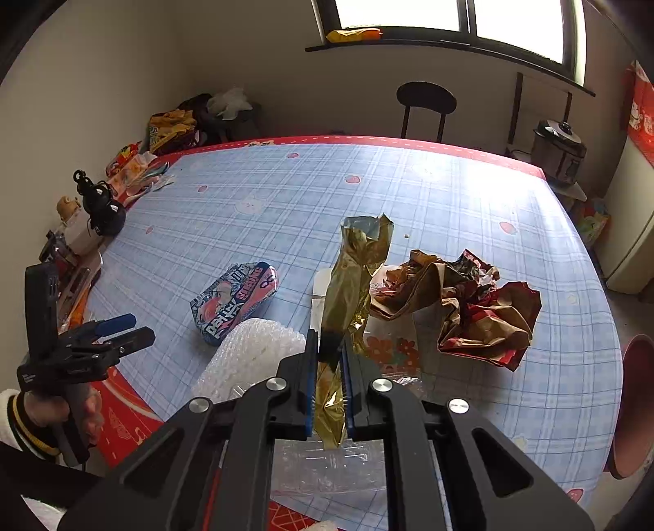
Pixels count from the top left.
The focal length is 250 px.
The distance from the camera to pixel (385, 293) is 22.6 cm.
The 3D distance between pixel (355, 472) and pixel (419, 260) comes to 20.6 cm.
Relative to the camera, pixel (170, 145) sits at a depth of 84.4 cm.
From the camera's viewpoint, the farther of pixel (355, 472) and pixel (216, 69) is pixel (216, 69).
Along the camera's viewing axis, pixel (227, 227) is 40.9 cm out.
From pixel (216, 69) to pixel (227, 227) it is 129.5 cm.
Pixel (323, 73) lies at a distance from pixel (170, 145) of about 80.5 cm.
